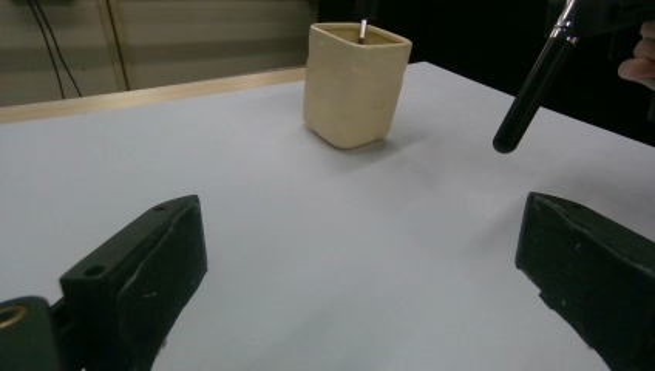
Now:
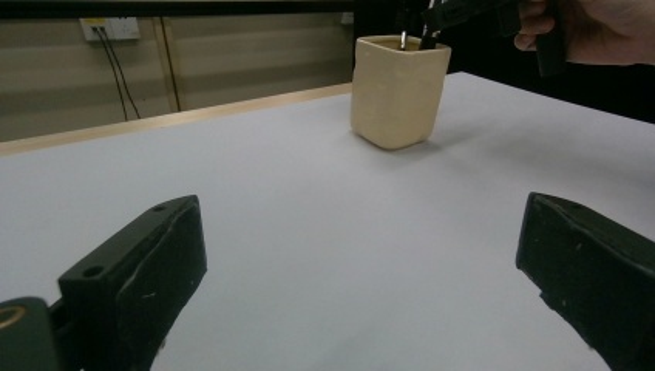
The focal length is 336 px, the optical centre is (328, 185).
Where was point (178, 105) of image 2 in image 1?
[125, 78]
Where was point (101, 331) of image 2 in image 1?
on the gripper
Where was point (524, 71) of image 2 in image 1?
[484, 63]
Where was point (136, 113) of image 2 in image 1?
[74, 84]
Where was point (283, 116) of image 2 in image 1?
[230, 105]
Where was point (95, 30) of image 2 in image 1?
out of view
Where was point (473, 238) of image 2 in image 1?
[424, 255]
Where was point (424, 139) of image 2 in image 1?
[379, 138]
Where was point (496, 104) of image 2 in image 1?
[456, 99]
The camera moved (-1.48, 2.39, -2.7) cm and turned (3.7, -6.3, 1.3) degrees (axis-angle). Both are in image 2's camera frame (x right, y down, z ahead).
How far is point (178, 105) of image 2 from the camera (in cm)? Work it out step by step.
Match in image 1: (125, 78)
Lens distortion: small
Corrected for the turn = (125, 78) rotated by (-3.7, 6.3, -1.3) degrees = (173, 111)
Shift in y = 111 − 105 = 6 px, too small to triangulate
Depth ≈ 146.6 cm
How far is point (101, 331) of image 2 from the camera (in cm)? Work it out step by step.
Match in image 1: it moves with the camera, so can't triangulate
Depth ≈ 5.6 cm
